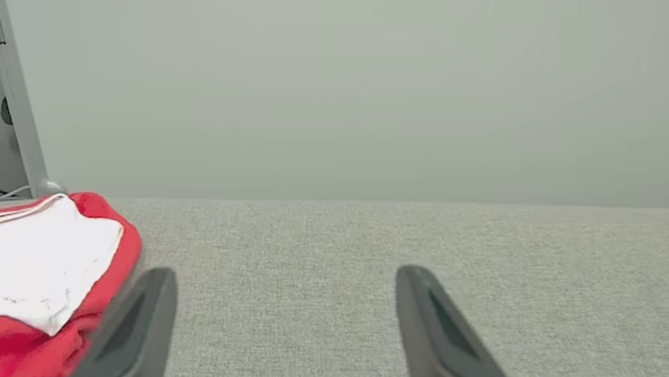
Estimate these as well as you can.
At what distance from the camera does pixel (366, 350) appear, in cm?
30.0 cm
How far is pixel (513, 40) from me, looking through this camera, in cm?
64.3 cm
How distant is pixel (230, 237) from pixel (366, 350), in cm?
14.4 cm
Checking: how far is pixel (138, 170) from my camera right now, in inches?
27.5 in
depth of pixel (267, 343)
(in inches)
11.8 in
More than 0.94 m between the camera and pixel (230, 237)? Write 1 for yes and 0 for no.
0
